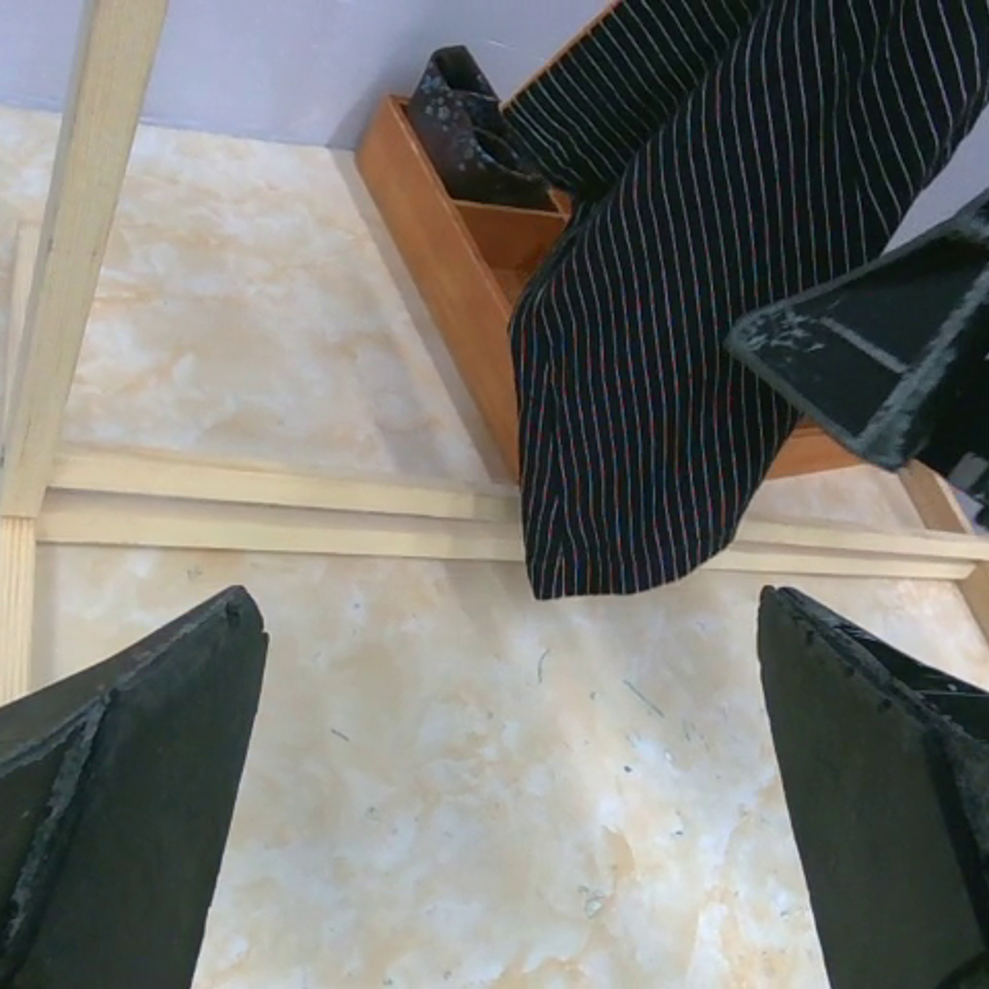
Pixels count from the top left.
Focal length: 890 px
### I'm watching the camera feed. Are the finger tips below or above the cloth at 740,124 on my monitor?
below

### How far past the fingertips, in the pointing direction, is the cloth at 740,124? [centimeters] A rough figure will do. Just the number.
18

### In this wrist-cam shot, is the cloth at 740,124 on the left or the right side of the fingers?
right

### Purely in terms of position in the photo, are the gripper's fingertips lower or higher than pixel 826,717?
higher

